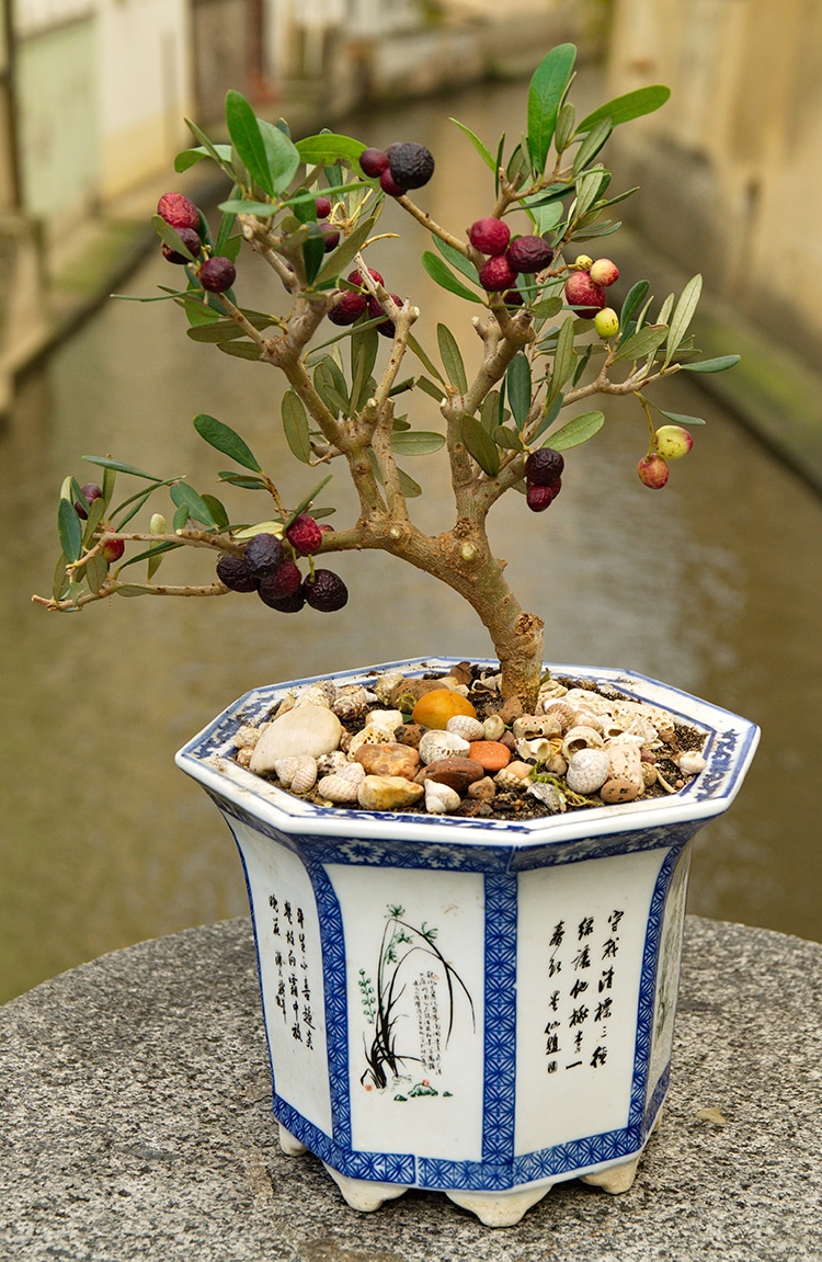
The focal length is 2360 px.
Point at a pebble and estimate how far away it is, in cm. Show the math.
Location: (296, 737)
Endpoints: (251, 758), (337, 718)
Size in pixels = √((337 - 251)² + (758 - 718)²) = 95 px
Real size ≈ 3.3 cm
Depth = focal length × real size / size in pixels = 2360 × 3.3 / 95 = 82.0 cm
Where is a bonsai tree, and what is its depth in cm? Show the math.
Location: (392, 362)
Endpoints: (59, 610), (664, 100)
Size in pixels = √((664 - 59)² + (610 - 100)²) = 791 px
Real size ≈ 27.6 cm
Depth = focal length × real size / size in pixels = 2360 × 27.6 / 791 = 82.3 cm
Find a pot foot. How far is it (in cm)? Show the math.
Location: (500, 1204)
Endpoints: (455, 1204), (550, 1190)
Size in pixels = √((550 - 455)² + (1204 - 1190)²) = 96 px
Real size ≈ 3.3 cm
Depth = focal length × real size / size in pixels = 2360 × 3.3 / 96 = 81.1 cm
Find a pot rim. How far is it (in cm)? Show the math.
Location: (478, 833)
Endpoints: (181, 768), (745, 768)
Size in pixels = 745 - 181 = 564 px
Real size ≈ 19.4 cm
Depth = focal length × real size / size in pixels = 2360 × 19.4 / 564 = 81.2 cm
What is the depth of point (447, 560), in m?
0.843
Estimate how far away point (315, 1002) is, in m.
0.823
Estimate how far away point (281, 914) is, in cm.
83.2
